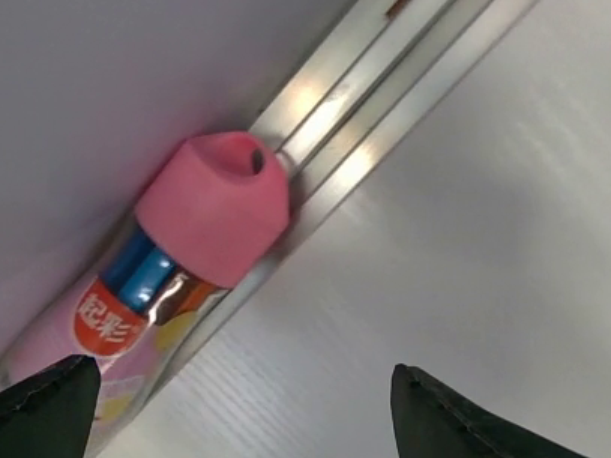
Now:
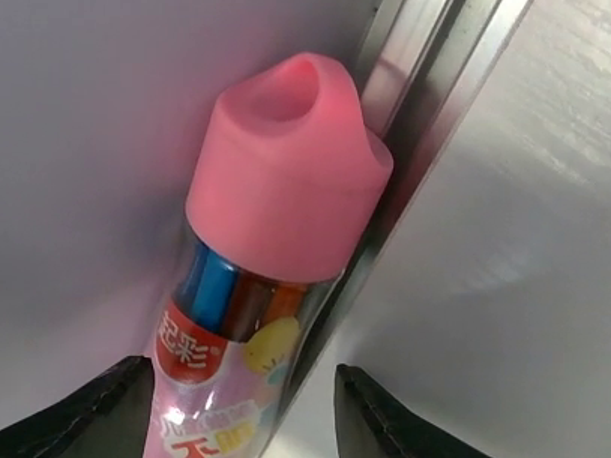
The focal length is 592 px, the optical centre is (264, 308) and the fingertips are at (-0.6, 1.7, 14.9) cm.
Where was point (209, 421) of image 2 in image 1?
[107, 389]
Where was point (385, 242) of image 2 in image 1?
[270, 275]
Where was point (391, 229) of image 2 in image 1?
[273, 264]
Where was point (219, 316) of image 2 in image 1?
[146, 301]
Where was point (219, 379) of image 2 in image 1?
[129, 353]
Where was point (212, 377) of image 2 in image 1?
[124, 351]
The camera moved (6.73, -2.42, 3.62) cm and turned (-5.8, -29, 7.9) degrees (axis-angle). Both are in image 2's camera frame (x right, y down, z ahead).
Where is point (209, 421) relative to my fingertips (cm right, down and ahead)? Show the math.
In image 1: (107, 389)
Lens distortion: small
Without the rotation = (107, 389) rotated by (5.8, 29, -7.9) degrees = (421, 327)
Parallax in x = 421 − 209 = 212 px
Pixels from centre = 421 − 264 = 157 px
Depth = (focal length × move right − pixels from centre × move ahead) / parallax = (592 × 6.73 − 157 × 3.62) / 212 = (3984.16 − 568.34) / 212 = 3415.82 / 212 = 16.1 cm
Right of the camera = (x − centre x) × depth / focal length = (209 − 264) × 16.1 / 592 = -1.5 cm
Down from the camera = (y − centre y) × depth / focal length = (421 − 308) × 16.1 / 592 = 3.1 cm
From the fingertips = (right, down, depth) − fingertips = (-1.5, 3.1, 16.1) − (-0.6, 1.7, 14.9) = (-0.9, 1.4, 1.2) cm
Between the fingers? maybe
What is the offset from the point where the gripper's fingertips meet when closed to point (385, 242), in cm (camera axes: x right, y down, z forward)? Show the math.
In image 1: (270, 275)
Lens distortion: small
Without the rotation = (270, 275) rotated by (5.8, 29, -7.9) degrees = (591, 180)
Parallax in x = 591 − 385 = 206 px
Pixels from centre = 591 − 264 = 327 px
Depth = (focal length × move right − pixels from centre × move ahead) / parallax = (592 × 6.73 − 327 × 3.62) / 206 = (3984.16 − 1183.74) / 206 = 2800.42 / 206 = 13.6 cm
Right of the camera = (x − centre x) × depth / focal length = (385 − 264) × 13.6 / 592 = 2.8 cm
Down from the camera = (y − centre y) × depth / focal length = (242 − 308) × 13.6 / 592 = -1.5 cm
From the fingertips = (right, down, depth) − fingertips = (2.8, -1.5, 13.6) − (-0.6, 1.7, 14.9) = (3.4, -3.2, -1.3) cm
Between the fingers? no
